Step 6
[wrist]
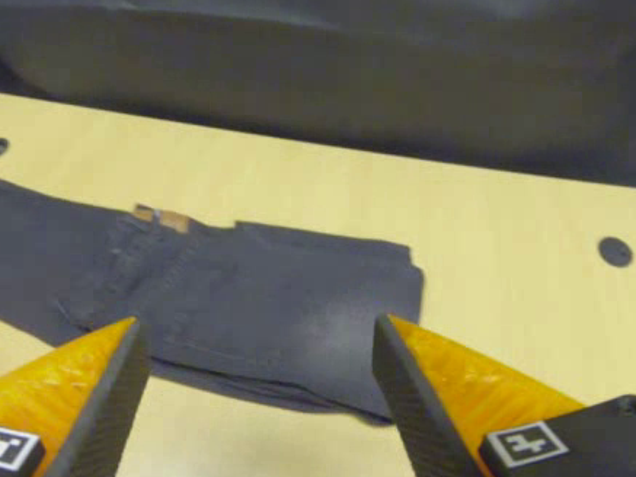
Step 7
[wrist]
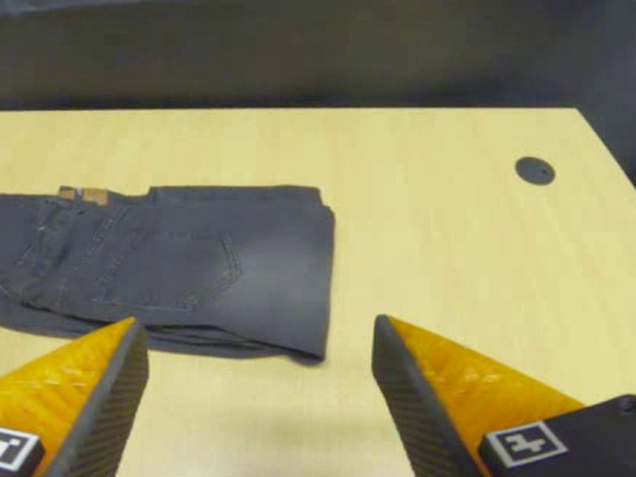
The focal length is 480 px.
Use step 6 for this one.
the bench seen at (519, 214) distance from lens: 58.2 centimeters
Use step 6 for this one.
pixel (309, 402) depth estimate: 38.1 centimeters
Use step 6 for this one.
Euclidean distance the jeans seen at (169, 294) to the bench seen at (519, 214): 44.0 centimeters
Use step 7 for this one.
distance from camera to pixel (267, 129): 63.4 centimeters
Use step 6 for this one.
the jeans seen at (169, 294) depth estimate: 41.2 centimeters
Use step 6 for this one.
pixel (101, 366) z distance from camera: 12.1 centimeters
